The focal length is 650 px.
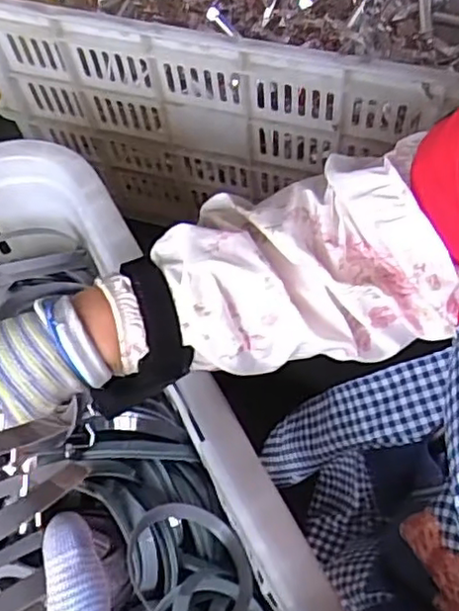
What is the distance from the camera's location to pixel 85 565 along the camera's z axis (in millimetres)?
297

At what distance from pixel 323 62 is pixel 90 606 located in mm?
560

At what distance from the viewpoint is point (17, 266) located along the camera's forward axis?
0.641m

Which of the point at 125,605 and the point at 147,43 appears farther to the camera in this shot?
the point at 147,43

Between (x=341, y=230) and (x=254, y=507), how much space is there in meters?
0.209

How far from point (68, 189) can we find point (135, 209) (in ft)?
1.426

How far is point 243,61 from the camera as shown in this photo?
0.688 metres

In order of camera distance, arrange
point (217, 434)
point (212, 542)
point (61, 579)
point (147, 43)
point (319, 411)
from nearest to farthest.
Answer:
point (61, 579), point (217, 434), point (319, 411), point (212, 542), point (147, 43)

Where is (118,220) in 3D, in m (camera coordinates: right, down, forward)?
(-0.099, -0.075, 0.576)

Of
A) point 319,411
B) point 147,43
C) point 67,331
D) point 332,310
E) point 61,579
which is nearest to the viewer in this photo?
point 61,579

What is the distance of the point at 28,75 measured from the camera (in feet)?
2.749

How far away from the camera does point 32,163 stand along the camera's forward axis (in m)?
0.633

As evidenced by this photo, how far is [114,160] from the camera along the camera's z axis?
94.7 cm

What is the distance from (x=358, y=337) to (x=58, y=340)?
0.629ft

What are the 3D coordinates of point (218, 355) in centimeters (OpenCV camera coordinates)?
(-0.7, 3.1, 40.3)

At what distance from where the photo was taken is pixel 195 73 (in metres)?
0.765

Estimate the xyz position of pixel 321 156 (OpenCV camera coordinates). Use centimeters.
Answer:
(11.9, -19.2, 83.0)

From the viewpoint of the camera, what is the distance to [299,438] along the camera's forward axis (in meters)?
0.586

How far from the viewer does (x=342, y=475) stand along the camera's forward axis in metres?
0.635

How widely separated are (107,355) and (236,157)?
53.4cm

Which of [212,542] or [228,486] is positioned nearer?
[228,486]

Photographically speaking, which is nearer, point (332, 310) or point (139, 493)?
point (332, 310)

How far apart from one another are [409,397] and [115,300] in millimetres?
244
